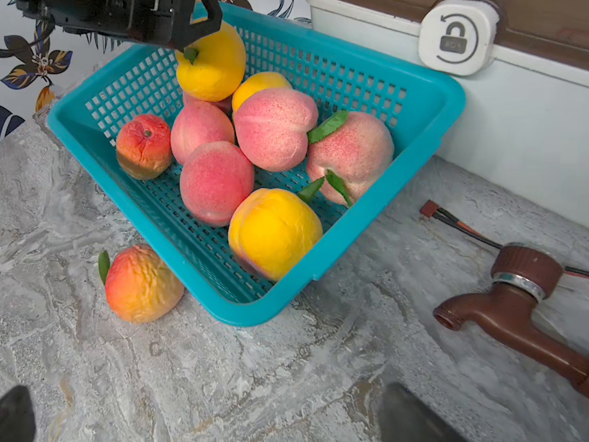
nearer to lens (the basket seen at (266, 312) / the latched box seen at (539, 142))	The basket.
camera range to point (126, 3)	22.2 cm.
real distance point (312, 343) to the basket seen at (266, 312)	10.7 cm.
more distant of point (474, 136) / the brown tap seen at (511, 311)	Point (474, 136).
the tabletop seen at (49, 375) distance from viewpoint	30.1 cm.
